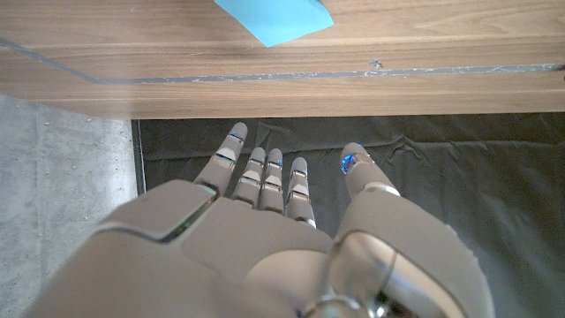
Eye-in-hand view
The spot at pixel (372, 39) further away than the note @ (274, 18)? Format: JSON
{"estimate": true}
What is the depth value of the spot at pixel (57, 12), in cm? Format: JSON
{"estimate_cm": 20}
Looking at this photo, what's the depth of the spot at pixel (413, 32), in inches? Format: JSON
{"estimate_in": 9}
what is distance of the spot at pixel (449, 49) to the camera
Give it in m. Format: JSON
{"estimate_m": 0.28}
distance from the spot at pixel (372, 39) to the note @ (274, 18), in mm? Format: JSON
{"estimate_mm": 132}
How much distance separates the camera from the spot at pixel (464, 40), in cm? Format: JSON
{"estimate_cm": 26}
